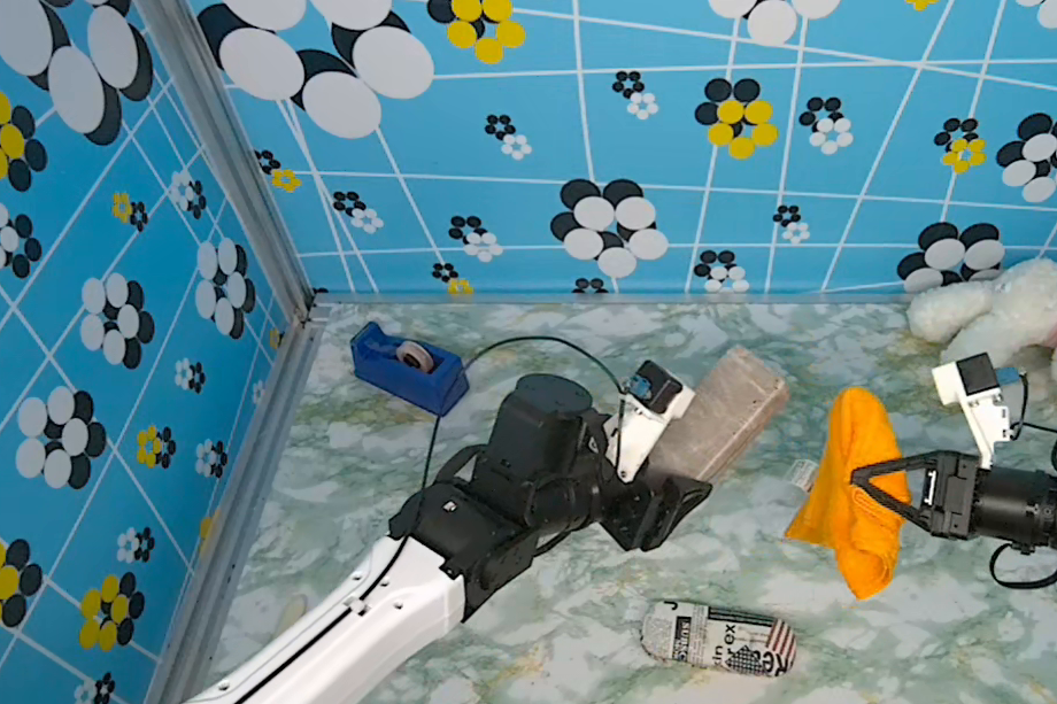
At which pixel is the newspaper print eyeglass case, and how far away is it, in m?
(735, 640), 0.871 m
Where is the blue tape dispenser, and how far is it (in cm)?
(416, 374), 107.2 cm
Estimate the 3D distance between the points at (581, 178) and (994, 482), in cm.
68.6
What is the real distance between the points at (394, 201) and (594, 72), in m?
0.333
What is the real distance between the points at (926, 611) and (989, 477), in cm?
33.5
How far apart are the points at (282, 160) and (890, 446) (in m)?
0.846
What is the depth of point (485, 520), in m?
0.571
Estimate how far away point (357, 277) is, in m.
1.244
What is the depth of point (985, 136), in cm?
107.3
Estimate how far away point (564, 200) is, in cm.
114.6
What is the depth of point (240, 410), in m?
1.124
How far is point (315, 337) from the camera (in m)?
1.212
